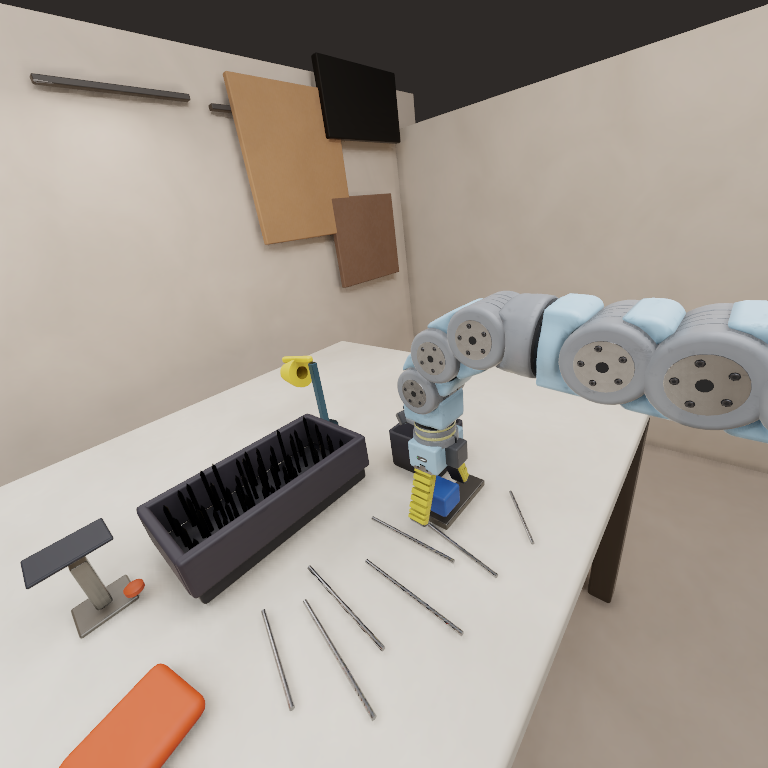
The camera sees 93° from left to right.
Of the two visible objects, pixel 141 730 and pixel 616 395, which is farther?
pixel 141 730

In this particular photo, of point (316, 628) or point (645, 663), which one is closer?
point (316, 628)

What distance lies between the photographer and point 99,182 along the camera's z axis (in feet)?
3.952

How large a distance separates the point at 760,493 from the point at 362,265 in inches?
83.45

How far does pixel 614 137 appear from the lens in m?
1.509

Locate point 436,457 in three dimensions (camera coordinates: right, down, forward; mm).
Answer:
(76, 107, 526)

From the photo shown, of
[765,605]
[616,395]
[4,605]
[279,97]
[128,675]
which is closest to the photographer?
[616,395]

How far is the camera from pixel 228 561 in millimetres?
555

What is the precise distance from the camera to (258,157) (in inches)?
59.62

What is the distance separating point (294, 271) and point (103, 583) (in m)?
1.526

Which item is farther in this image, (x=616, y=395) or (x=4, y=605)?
(x=4, y=605)

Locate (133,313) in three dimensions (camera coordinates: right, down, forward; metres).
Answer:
(-0.931, -0.262, 1.344)

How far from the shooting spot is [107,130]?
1.195 meters

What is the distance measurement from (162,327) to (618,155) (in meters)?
2.003

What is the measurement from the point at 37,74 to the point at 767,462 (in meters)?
3.006

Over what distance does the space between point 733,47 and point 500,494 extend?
5.703ft

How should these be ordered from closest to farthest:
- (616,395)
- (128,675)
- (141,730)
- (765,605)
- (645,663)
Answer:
(616,395), (141,730), (128,675), (645,663), (765,605)

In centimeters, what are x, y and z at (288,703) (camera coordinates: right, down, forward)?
(-11.1, 37.2, 42.1)

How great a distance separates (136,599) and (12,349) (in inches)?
41.04

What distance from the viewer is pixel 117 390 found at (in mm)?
1352

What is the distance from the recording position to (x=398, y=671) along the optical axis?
442 millimetres

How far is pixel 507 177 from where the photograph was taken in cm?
183.5

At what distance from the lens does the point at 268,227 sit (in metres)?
1.604
